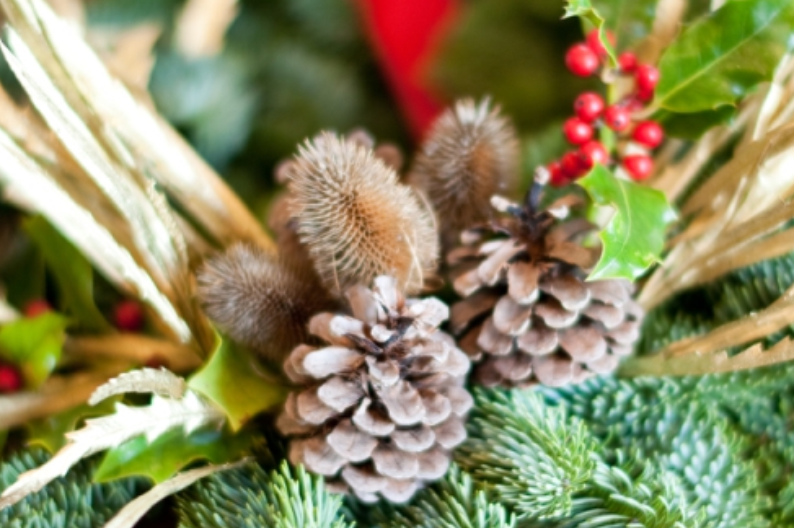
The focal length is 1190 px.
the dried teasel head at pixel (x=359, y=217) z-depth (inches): 12
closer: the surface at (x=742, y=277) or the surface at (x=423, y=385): surface at (x=423, y=385)
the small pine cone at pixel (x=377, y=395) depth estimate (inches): 12
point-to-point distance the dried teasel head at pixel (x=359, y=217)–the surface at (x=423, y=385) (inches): 2
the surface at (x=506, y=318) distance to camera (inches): 12
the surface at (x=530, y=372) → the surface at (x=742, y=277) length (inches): 3
